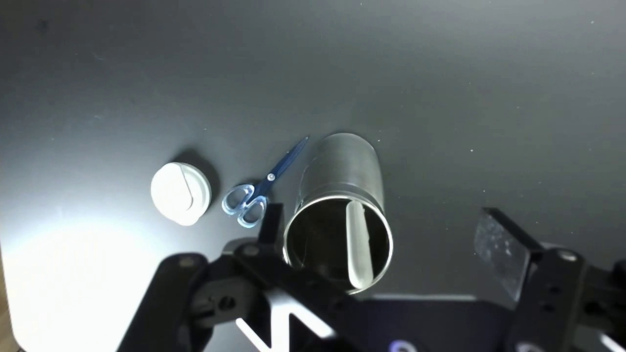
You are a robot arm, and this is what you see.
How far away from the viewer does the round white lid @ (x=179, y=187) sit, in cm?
51.0 centimetres
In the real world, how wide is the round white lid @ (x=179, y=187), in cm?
8.6 centimetres
